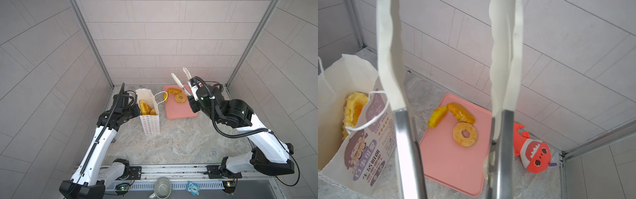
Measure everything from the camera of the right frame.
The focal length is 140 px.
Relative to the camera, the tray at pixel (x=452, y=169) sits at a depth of 0.49 m.
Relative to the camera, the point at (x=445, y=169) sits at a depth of 0.48 m.
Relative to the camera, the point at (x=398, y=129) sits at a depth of 0.06 m.
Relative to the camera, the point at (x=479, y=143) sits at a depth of 0.60 m.
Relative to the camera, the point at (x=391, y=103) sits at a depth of 0.06 m.
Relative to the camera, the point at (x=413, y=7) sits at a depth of 0.56 m.
